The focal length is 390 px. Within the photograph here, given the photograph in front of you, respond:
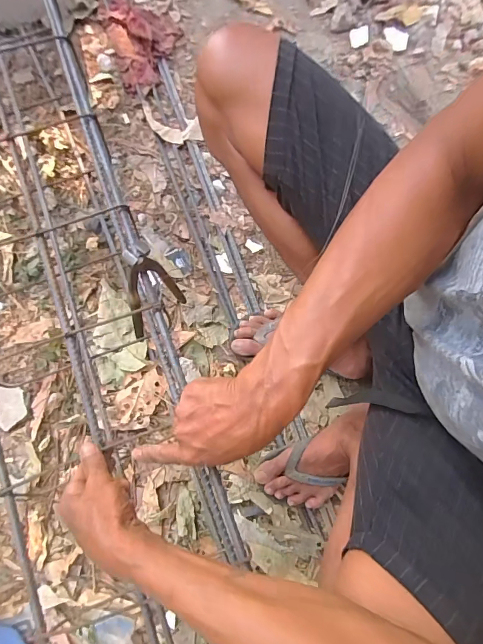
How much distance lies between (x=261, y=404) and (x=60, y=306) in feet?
0.947

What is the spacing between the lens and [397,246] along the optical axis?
1.078 ft

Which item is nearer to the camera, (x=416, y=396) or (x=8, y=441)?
(x=416, y=396)

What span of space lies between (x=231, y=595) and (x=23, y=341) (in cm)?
60.6

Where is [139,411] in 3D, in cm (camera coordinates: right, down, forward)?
(-18.8, 17.0, 68.0)

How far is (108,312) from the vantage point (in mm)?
730

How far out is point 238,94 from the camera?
0.497m

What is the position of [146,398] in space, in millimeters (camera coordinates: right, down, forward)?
(-178, 147, 691)

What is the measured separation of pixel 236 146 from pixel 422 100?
0.642m

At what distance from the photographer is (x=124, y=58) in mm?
924

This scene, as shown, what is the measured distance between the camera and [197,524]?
63.6cm

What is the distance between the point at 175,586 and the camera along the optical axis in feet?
0.899

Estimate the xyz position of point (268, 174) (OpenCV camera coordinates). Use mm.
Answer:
(29, -174, 517)

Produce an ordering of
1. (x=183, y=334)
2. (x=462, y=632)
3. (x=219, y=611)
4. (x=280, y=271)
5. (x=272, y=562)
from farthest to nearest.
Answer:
(x=280, y=271) > (x=183, y=334) > (x=272, y=562) > (x=462, y=632) > (x=219, y=611)

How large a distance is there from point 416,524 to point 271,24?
1.089 m

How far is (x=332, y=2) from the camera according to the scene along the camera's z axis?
1.046 metres

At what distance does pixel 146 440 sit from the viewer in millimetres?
679

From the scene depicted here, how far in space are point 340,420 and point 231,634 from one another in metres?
0.417

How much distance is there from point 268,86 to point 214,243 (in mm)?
355

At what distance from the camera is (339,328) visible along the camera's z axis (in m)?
0.334

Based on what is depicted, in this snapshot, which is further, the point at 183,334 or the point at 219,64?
the point at 183,334

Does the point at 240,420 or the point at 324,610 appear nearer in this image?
the point at 324,610

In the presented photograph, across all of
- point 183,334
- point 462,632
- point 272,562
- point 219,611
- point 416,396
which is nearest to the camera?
point 219,611
